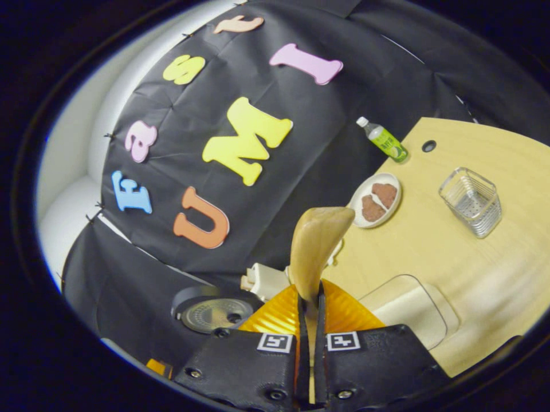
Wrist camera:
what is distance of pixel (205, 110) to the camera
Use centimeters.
70.5cm
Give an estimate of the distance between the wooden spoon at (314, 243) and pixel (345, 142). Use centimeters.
71.6cm
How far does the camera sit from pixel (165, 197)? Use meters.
0.845m
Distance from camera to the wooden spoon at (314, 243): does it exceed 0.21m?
no
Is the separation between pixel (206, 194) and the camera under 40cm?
no
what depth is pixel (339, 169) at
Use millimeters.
729mm
